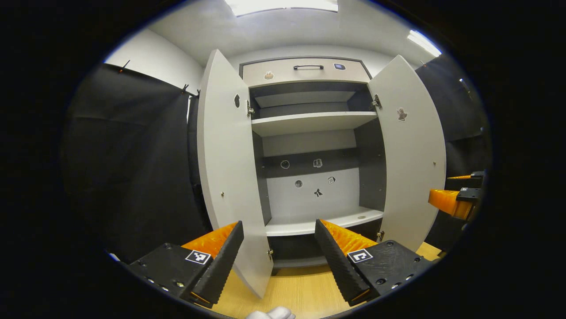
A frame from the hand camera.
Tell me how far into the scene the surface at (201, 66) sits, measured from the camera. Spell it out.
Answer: one thousand two hundred eighty-five millimetres
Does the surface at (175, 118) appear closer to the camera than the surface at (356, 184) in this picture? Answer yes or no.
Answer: no
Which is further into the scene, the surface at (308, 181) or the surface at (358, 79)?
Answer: the surface at (308, 181)
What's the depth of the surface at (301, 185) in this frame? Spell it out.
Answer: five hundred thirty-five millimetres
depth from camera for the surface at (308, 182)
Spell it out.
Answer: five hundred thirty-seven millimetres
